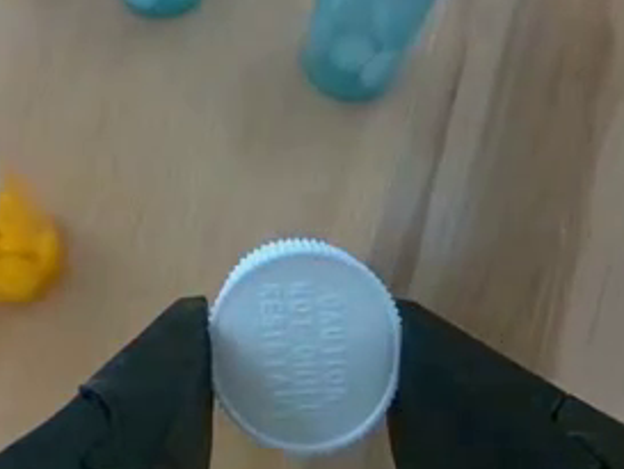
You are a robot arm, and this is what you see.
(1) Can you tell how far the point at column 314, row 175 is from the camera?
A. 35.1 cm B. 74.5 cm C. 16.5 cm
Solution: C. 16.5 cm
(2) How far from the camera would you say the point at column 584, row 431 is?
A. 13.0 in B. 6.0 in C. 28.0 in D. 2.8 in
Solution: D. 2.8 in
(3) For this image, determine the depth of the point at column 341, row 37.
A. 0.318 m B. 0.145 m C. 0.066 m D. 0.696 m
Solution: B. 0.145 m
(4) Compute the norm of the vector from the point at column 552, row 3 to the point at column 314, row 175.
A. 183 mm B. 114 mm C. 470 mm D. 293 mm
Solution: B. 114 mm
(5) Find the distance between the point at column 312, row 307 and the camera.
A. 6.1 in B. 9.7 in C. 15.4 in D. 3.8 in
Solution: D. 3.8 in
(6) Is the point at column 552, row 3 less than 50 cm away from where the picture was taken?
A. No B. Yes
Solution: B. Yes
